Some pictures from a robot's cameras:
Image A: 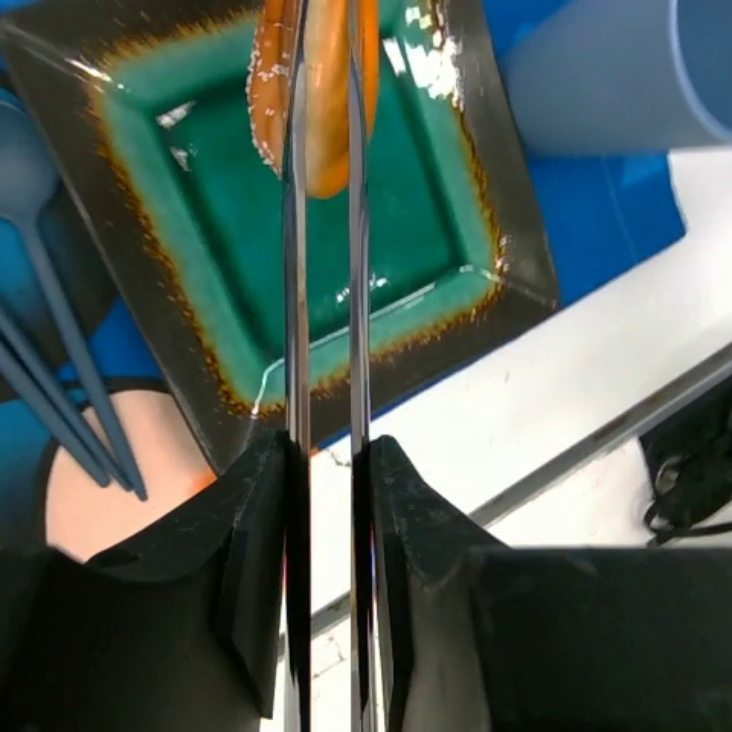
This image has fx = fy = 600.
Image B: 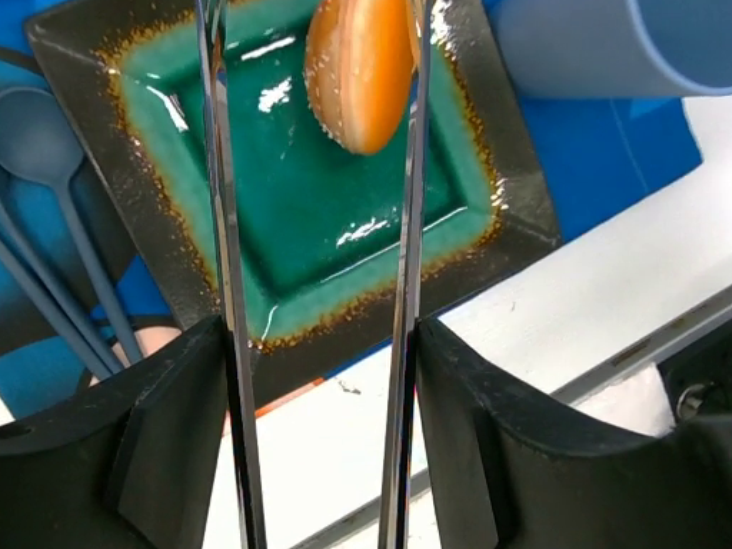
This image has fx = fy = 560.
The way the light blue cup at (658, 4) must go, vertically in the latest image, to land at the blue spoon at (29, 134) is down.
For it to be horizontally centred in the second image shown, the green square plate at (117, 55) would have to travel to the right.
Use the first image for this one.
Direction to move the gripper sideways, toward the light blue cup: right.
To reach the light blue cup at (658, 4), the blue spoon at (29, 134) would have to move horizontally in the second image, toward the right.
